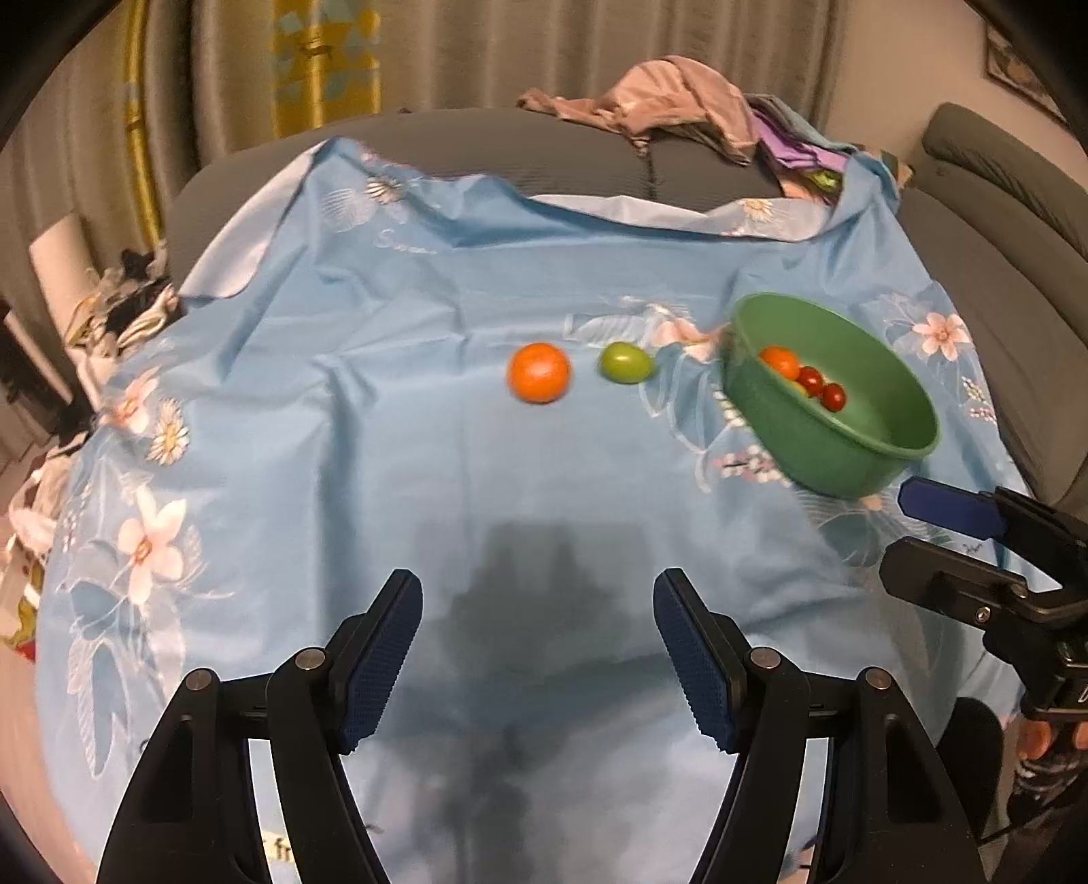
I'm wondering whether the orange fruit at x=538, y=372 is less wide than 3 centimetres.

No.

Which of the two, the green fruit at x=625, y=363 or the blue flowered cloth at x=326, y=428, is further from the camera?

The green fruit.

Tell me the distance from the viewpoint to the orange fruit at x=538, y=372. Use centimetres. Write numbers in words.

Twenty-nine centimetres.

